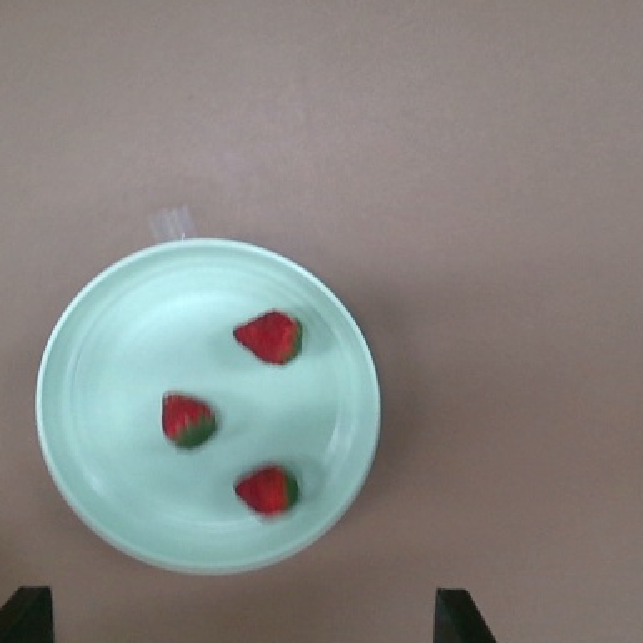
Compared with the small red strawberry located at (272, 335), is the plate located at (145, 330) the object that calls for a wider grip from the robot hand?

yes

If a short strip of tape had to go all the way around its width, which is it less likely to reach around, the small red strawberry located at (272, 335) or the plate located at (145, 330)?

the plate

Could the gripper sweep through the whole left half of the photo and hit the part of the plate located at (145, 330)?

yes

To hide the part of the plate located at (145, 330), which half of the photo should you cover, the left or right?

left

